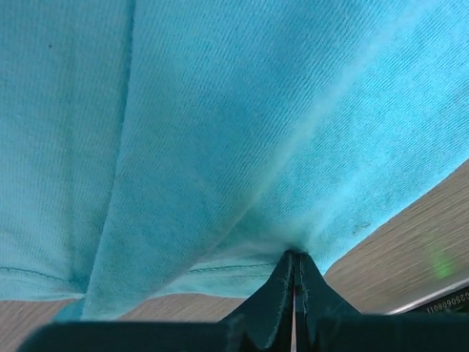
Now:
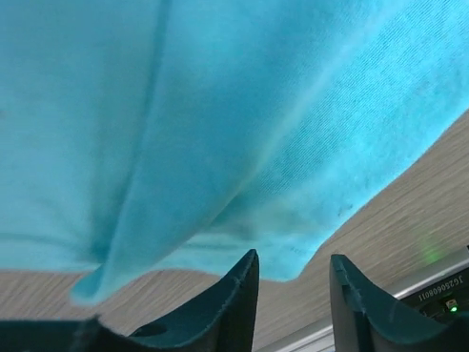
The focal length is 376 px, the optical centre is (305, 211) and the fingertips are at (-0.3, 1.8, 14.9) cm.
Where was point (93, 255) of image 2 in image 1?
[74, 284]
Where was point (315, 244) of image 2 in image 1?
[327, 263]
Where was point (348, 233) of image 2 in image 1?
[356, 251]
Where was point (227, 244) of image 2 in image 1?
[231, 265]
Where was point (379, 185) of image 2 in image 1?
[402, 202]
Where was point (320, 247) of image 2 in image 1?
[331, 266]
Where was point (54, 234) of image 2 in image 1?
[24, 263]
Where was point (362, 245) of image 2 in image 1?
[370, 263]
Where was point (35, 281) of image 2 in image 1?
[7, 309]
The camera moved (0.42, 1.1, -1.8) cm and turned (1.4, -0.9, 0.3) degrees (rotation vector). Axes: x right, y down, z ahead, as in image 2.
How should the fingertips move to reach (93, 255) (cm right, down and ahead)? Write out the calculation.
Match in image 1: (74, 284)
Lens distortion: small
With the camera's turn undone = (74, 284) rotated by (-1.4, 0.9, -0.3) degrees = (81, 294)
Shift in y = 294 - 255 = 39 px
Pixels from centre = 294 - 211 = 83 px
Depth = (focal length · move down - pixels from centre · move ahead) / shift = (376 · 1.1 - 83 · (-1.8)) / 39 = (413.6 - (-149.4)) / 39 = 563 / 39 = 14.4 cm
Right of the camera = (x - centre x) · depth / focal length = (93 - 305) · 14.4 / 376 = -8.1 cm
Down from the camera = (y - centre y) · depth / focal length = (255 - 211) · 14.4 / 376 = 1.7 cm
Offset = (right, down, depth) - fingertips = (-8.1, 1.7, 14.4) - (-0.3, 1.8, 14.9) = (-7.8, -0.1, -0.5) cm
Would closing now pinch that exact spot? no
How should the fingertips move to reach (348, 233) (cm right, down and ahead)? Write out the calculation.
Match in image 1: (356, 251)
Lens distortion: small
With the camera's turn undone = (356, 251) rotated by (-1.4, 0.9, -0.3) degrees = (362, 260)
Shift in y = 260 - 233 = 27 px
Pixels from centre = 260 - 211 = 49 px
Depth = (focal length · move down - pixels from centre · move ahead) / shift = (376 · 1.1 - 49 · (-1.8)) / 27 = (413.6 - (-88.2)) / 27 = 501.8 / 27 = 18.6 cm
Right of the camera = (x - centre x) · depth / focal length = (348 - 305) · 18.6 / 376 = 2.1 cm
Down from the camera = (y - centre y) · depth / focal length = (233 - 211) · 18.6 / 376 = 1.1 cm
Offset = (right, down, depth) - fingertips = (2.1, 1.1, 18.6) - (-0.3, 1.8, 14.9) = (2.4, -0.7, 3.7) cm
Would closing now pinch that exact spot? no
